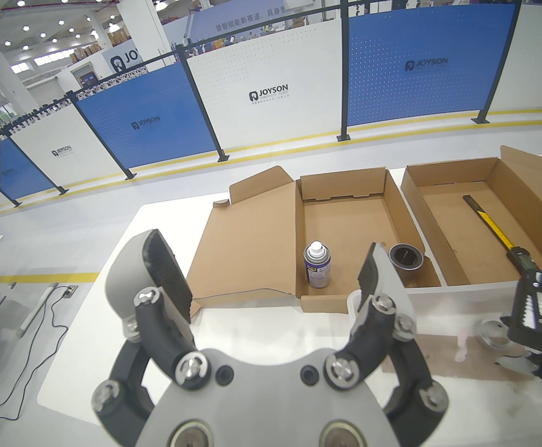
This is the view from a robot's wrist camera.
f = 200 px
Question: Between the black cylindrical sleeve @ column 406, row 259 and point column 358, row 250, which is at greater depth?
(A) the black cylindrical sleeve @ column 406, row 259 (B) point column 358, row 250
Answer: (B)

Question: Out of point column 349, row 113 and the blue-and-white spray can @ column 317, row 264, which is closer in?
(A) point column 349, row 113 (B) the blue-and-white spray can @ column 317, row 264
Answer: (B)

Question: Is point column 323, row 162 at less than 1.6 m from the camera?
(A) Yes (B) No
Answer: (B)

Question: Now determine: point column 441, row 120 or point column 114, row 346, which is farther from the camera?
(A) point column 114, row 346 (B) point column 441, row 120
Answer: (B)

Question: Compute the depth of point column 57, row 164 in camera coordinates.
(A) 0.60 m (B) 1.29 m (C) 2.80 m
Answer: (C)

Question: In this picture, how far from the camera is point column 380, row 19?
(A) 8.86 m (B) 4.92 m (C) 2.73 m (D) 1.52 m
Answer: (D)

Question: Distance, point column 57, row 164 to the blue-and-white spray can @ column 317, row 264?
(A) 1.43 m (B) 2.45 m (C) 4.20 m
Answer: (C)

